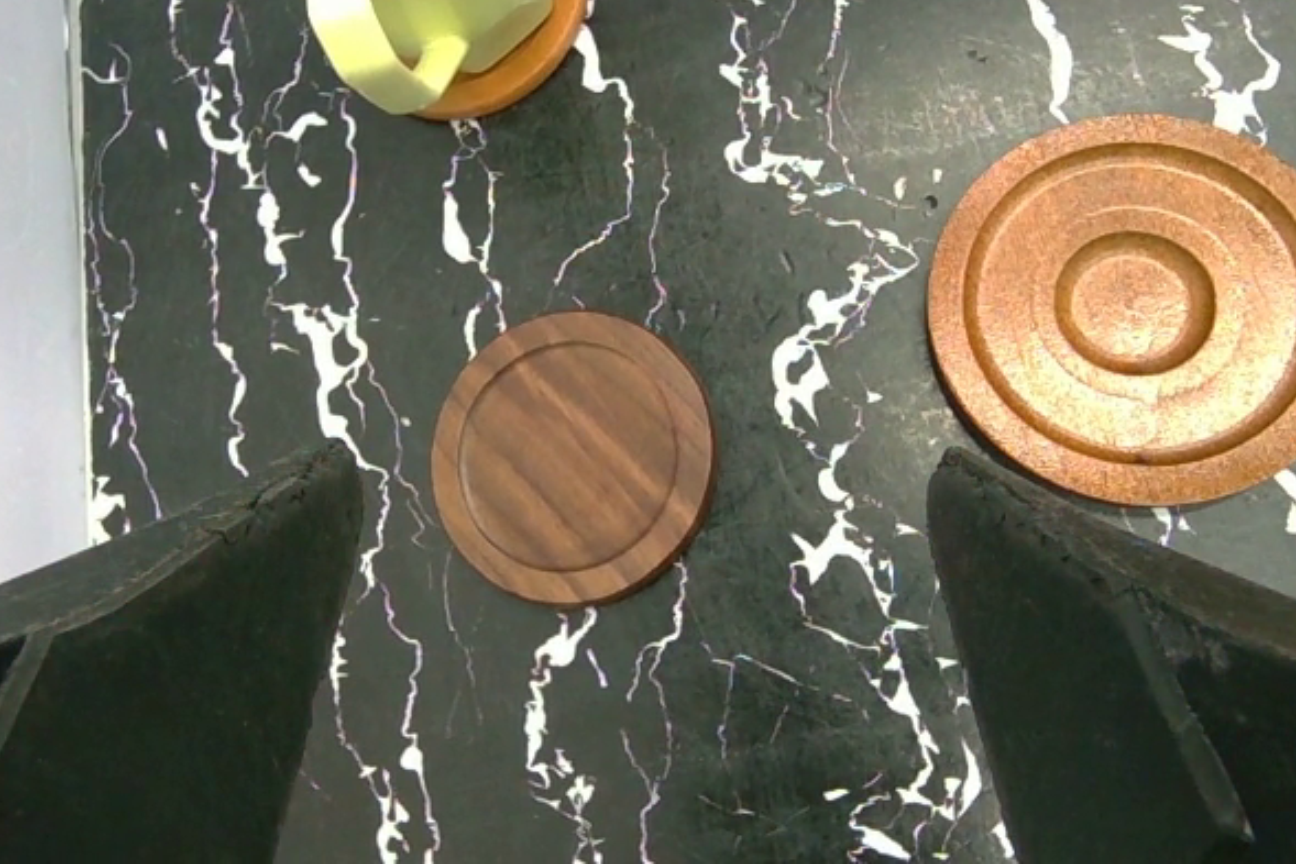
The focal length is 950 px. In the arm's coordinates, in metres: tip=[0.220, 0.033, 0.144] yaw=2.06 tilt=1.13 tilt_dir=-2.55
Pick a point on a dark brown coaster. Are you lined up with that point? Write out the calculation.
Dark brown coaster: pixel (573, 436)
Spot straight below the gripper: (746, 517)
Offset right in the image ≈ -0.052 m
Offset up in the image ≈ 0.024 m
Image right, in the arm's axes = (cos(yaw), sin(yaw)) = (cos(2.06), sin(2.06)) = (-0.470, 0.883)
Image up, in the arm's axes = (-sin(yaw), cos(yaw)) = (-0.883, -0.470)
Move = offset right × image right + offset up × image up = -0.052 × (-0.470, 0.883) + 0.024 × (-0.883, -0.470) = (0.003, -0.057) m
Goal = tip + move = (0.220, 0.033) + (0.003, -0.057) = (0.223, -0.024) m
Distance to move = √(0.003² + (-0.057)²) = 0.057 m
Lined up (within 0.02 m)? 0.057 ≥ 0.02, so no
